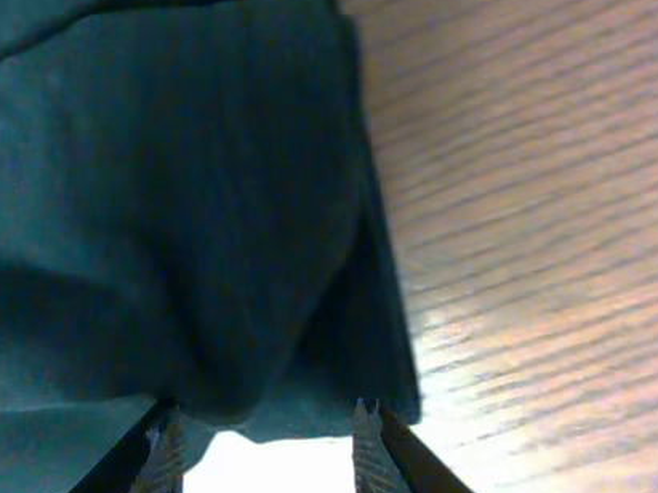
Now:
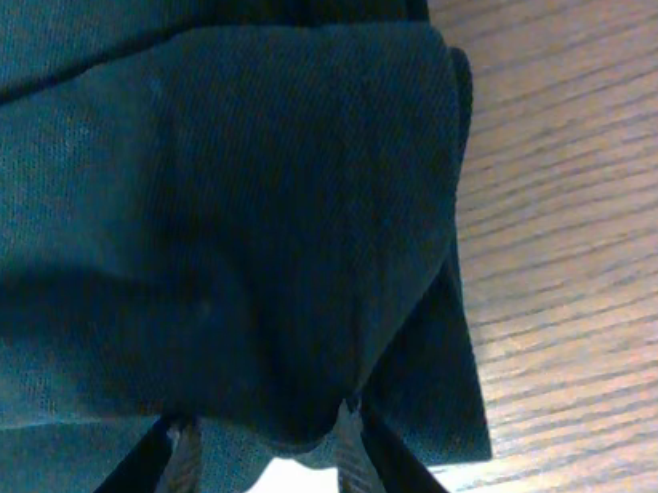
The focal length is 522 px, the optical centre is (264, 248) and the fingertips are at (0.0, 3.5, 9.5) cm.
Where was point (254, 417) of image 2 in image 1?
[189, 396]
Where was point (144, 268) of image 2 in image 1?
[66, 254]
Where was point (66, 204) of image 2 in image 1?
out of view
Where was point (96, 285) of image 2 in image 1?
[22, 279]
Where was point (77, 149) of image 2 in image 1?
out of view
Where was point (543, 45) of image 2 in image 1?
[455, 6]
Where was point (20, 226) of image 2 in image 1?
out of view
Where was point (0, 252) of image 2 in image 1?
out of view
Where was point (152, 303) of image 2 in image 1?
[77, 293]
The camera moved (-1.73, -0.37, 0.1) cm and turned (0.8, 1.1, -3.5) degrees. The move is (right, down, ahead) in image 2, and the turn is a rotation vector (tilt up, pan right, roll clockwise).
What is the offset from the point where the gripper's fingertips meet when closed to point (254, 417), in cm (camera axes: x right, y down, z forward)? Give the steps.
Same point in image 1: (189, 396)
Lens distortion: small
Corrected for the turn = (189, 396) rotated by (-0.8, -1.1, 3.5) degrees = (169, 399)
Shift in x = 169 - 254 = -85 px
Pixels from centre = 169 - 264 = -95 px
Depth = (focal length * move right - pixels from centre * move ahead) / shift = (522 * (-1.73) - (-95) * 0.1) / (-85) = (-903.06 - (-9.5)) / (-85) = -893.56 / (-85) = 10.5 cm
Right of the camera = (x - centre x) * depth / focal length = (254 - 264) * 10.5 / 522 = -0.2 cm
Down from the camera = (y - centre y) * depth / focal length = (417 - 248) * 10.5 / 522 = 3.4 cm
Offset = (right, down, depth) - fingertips = (-0.2, 3.4, 10.5) - (0.0, 3.5, 9.5) = (-0.2, -0.1, 1.0) cm
Between the fingers? maybe
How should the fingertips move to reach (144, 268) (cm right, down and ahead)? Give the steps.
Same point in image 1: (66, 254)
Lens distortion: small
Corrected for the turn = (66, 254) rotated by (-0.8, -1.1, 3.5) degrees = (54, 249)
Shift in x = 54 - 144 = -90 px
Pixels from centre = 54 - 264 = -210 px
Depth = (focal length * move right - pixels from centre * move ahead) / shift = (522 * (-1.73) - (-210) * 0.1) / (-90) = (-903.06 - (-21)) / (-90) = -882.06 / (-90) = 9.8 cm
Right of the camera = (x - centre x) * depth / focal length = (144 - 264) * 9.8 / 522 = -2.3 cm
Down from the camera = (y - centre y) * depth / focal length = (268 - 248) * 9.8 / 522 = 0.4 cm
Offset = (right, down, depth) - fingertips = (-2.3, 0.4, 9.8) - (0.0, 3.5, 9.5) = (-2.3, -3.1, 0.3) cm
Between the fingers? no
